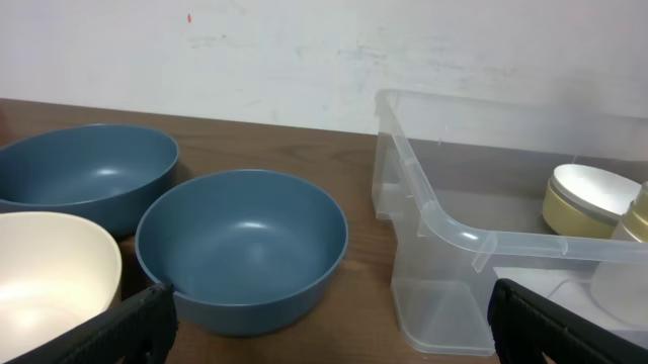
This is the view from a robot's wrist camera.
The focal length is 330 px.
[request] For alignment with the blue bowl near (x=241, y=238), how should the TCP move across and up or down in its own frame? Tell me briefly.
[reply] Shift 89 millimeters to the left and 130 millimeters down.
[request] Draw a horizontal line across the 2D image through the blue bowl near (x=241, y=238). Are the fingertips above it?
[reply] No.
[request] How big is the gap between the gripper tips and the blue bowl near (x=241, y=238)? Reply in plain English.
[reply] Straight-line range from the fingertips to the blue bowl near (x=241, y=238): 263 millimeters.
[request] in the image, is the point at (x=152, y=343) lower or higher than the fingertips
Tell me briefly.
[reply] In the image, the point at (x=152, y=343) appears lower than the fingertips.
